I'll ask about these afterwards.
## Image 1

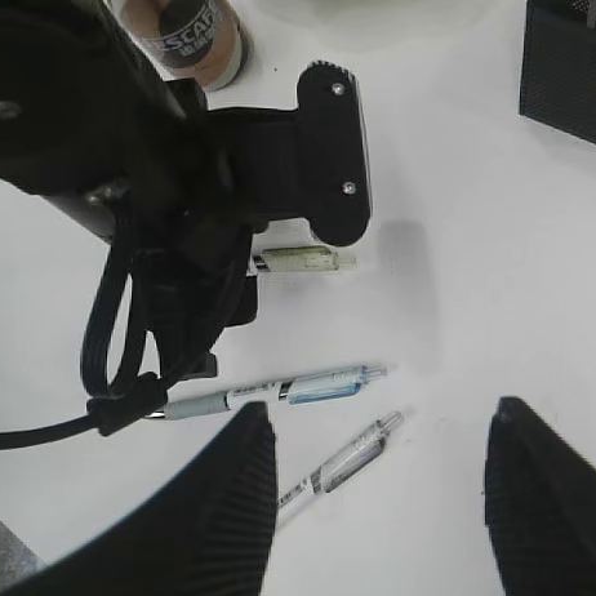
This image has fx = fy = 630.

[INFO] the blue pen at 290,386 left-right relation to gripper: left
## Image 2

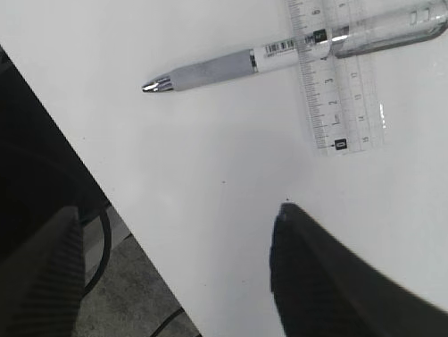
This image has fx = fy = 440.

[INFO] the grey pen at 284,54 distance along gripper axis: 8.9 cm
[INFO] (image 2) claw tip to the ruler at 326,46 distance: 11.3 cm
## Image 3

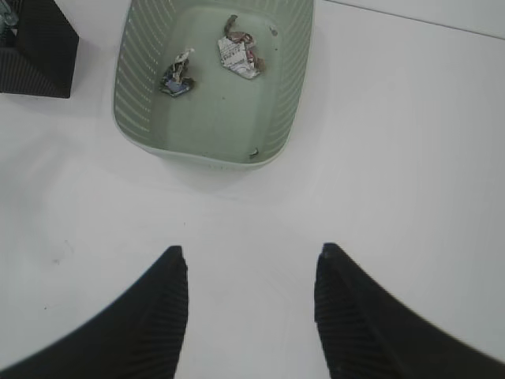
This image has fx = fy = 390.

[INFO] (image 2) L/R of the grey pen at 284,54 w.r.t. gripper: right
